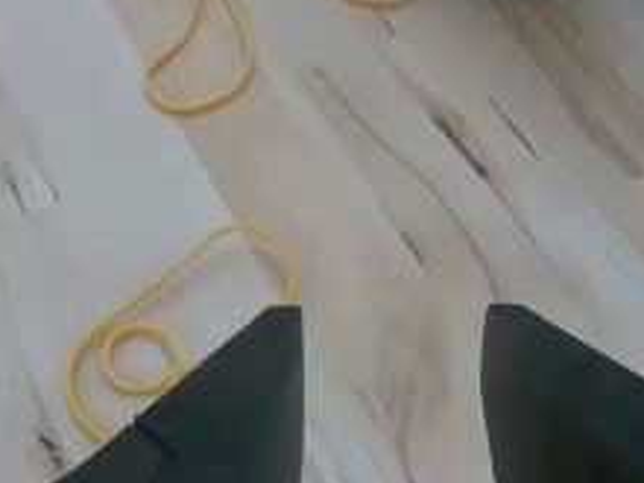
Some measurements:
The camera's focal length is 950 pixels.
Relative to the camera, is the point at <311, 30> farther off than the point at <420, 355>?
A) Yes
B) No
A
Is distance camera to the point at <147, 118> smaller than 40 centimeters?
A) No
B) Yes
B
What is the direct line distance between the point at <311, 30> and the point at <563, 358>?
A) 53.1 centimeters
B) 109.9 centimeters
C) 25.6 centimeters
D) 12.4 centimeters
C
